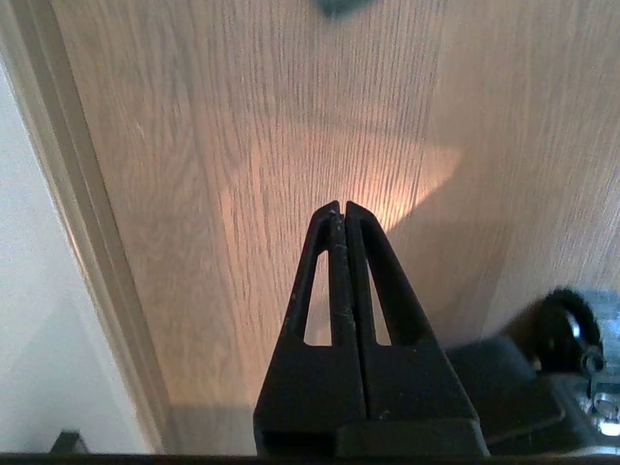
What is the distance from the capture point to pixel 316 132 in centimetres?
46.4

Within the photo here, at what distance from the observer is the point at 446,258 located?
1.811 feet

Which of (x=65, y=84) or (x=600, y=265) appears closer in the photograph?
(x=65, y=84)

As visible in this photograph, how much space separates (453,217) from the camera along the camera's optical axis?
1.700 feet

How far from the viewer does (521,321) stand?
1.986 ft

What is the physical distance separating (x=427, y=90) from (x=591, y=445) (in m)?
0.357

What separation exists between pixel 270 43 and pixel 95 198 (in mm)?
261

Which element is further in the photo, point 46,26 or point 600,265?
point 600,265

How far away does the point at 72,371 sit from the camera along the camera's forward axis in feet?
1.548

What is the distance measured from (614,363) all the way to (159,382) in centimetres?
63.1

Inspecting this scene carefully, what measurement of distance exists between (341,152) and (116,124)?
248 millimetres

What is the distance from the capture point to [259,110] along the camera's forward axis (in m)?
0.450

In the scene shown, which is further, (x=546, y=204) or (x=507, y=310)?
(x=507, y=310)

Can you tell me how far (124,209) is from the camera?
0.515 metres

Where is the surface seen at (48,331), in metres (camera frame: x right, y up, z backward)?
(-0.268, -0.102, -0.424)

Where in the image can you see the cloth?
[338,6]

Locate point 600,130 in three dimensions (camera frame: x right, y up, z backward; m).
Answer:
(0.314, 0.110, -0.455)

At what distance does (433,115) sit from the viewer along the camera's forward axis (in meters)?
0.451
